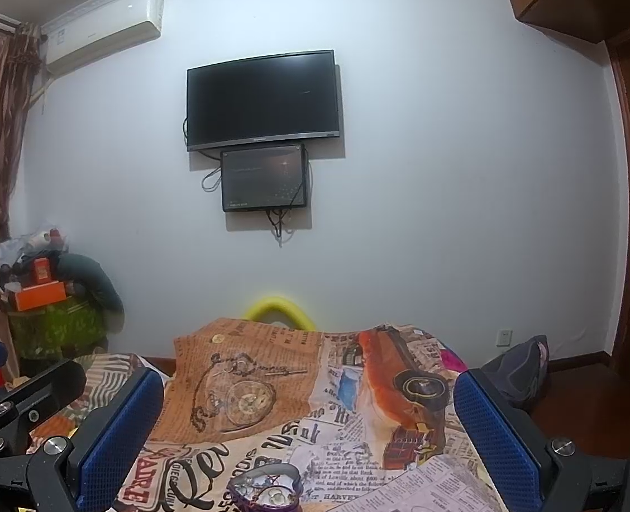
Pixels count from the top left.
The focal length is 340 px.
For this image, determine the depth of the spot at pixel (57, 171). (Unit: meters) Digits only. 1.7
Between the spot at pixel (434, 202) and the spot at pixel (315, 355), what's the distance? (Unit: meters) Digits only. 1.0
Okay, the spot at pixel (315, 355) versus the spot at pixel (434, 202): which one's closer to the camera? spot at pixel (315, 355)
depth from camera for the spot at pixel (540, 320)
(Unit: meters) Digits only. 1.6
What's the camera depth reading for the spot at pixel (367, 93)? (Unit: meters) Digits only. 1.5
